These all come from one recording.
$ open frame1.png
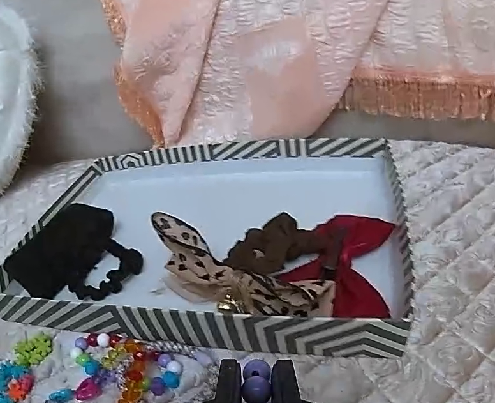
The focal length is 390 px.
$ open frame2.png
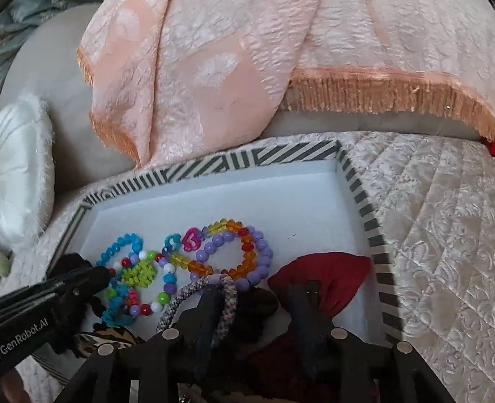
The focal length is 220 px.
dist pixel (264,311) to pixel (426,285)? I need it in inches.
Approx. 4.6 inches.
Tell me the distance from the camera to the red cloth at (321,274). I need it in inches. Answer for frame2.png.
Approx. 4.8 inches.
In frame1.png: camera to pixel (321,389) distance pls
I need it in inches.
Approx. 7.7 inches.
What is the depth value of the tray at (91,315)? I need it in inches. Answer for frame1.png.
Approx. 9.4 inches.
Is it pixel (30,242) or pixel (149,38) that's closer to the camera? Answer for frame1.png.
Pixel (30,242).
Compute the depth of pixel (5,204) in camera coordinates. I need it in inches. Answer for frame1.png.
Approx. 20.1 inches.
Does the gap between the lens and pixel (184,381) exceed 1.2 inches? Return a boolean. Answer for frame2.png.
True
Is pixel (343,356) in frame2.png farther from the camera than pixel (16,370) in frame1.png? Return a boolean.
False
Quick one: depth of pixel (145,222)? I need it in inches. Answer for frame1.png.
Approx. 14.6 inches.
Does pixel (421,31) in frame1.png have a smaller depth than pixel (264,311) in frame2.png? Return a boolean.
False
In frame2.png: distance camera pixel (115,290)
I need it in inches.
Approx. 6.1 inches.
